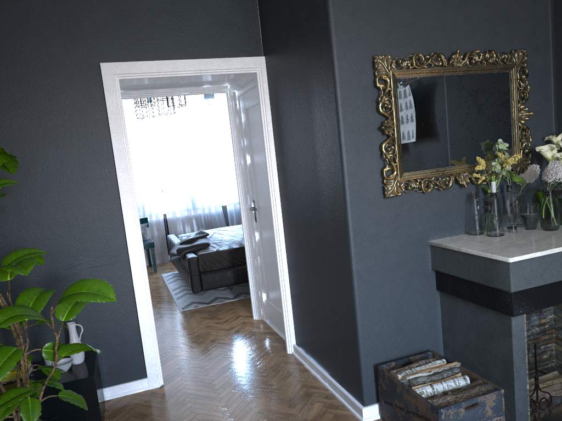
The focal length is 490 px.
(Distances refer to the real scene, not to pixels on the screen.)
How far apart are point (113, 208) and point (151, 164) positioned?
180 inches

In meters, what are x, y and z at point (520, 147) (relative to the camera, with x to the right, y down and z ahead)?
(1.46, -0.43, 2.96)

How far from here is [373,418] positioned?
2.78 m

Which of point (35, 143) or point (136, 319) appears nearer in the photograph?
point (35, 143)

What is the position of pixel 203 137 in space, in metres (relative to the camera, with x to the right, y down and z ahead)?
(-1.26, -1.33, 7.96)

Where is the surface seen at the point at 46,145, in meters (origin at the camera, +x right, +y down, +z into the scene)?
(-1.52, -0.47, 3.15)

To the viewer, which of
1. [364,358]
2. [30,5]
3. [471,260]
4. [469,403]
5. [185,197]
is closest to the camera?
[469,403]

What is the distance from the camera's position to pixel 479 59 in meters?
2.79

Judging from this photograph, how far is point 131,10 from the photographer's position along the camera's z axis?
3250mm

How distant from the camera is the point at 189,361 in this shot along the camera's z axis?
12.8ft

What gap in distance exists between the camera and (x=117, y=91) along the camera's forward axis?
3.24m

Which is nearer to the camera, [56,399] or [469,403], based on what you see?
[469,403]

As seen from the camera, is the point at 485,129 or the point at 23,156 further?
the point at 23,156

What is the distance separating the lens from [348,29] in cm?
256

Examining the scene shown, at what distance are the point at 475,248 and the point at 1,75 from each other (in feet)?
9.80

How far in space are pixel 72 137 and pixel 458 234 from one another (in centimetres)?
253

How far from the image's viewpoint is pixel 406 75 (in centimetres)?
266

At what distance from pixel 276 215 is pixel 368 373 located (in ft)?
4.59

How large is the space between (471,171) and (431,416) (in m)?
1.42

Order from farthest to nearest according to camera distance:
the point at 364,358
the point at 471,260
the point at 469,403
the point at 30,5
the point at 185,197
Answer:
the point at 185,197 → the point at 30,5 → the point at 364,358 → the point at 471,260 → the point at 469,403

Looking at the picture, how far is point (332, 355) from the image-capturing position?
3.15m

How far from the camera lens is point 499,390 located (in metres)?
2.34

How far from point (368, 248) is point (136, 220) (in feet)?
5.33
